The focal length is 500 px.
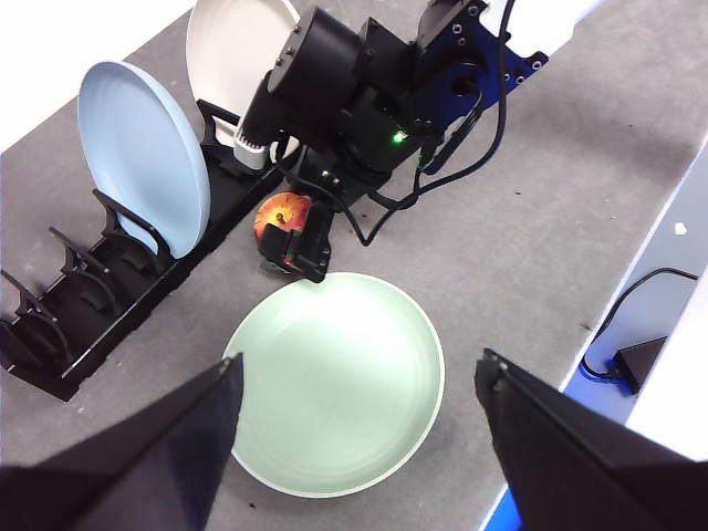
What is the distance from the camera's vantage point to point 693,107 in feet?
1.84

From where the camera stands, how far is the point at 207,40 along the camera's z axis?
0.59 meters

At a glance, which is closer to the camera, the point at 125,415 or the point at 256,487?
the point at 256,487

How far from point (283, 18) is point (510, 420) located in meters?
0.53

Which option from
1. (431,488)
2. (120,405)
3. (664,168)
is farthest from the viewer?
(664,168)

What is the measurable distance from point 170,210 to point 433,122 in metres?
0.32

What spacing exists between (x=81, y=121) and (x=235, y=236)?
19.8cm

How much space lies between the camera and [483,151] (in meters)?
0.58

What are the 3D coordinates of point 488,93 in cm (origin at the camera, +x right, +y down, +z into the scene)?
(8.0, -11.0, 32.0)

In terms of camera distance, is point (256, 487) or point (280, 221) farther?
point (280, 221)

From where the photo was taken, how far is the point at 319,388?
1.471 feet

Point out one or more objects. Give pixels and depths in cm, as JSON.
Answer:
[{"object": "green plate", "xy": [337, 382], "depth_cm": 44.9}, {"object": "cream-white plate", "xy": [227, 45], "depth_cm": 59.0}, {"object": "plate rack", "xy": [101, 300], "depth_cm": 52.7}, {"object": "light blue plate", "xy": [145, 155], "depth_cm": 52.8}, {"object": "apple", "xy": [279, 214], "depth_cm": 49.0}]

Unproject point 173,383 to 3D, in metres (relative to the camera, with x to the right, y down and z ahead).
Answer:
(-0.181, 0.112, 0.483)

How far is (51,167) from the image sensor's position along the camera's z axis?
690 millimetres

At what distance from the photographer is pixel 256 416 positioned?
0.44 meters

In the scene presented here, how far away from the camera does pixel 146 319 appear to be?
0.53 meters

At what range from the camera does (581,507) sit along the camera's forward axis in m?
0.09

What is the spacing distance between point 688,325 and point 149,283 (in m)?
0.52
